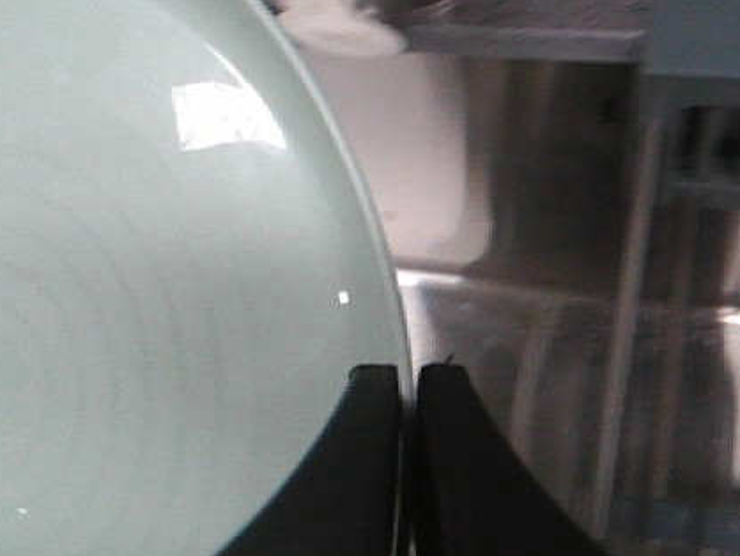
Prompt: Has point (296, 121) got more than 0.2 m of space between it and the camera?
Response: No

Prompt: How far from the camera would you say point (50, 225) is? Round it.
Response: ~0.15 m

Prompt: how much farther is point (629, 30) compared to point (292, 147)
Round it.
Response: ~0.15 m

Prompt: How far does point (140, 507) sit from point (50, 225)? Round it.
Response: ~0.05 m

